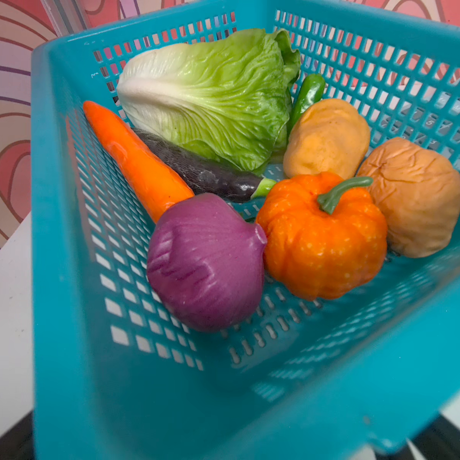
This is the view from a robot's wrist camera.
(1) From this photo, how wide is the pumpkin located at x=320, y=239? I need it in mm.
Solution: 70 mm.
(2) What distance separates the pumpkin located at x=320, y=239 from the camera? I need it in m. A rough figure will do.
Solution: 0.14 m.
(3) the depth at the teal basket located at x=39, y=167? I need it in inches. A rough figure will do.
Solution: 5 in.
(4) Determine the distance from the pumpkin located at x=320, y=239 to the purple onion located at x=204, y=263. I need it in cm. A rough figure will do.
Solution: 6 cm.
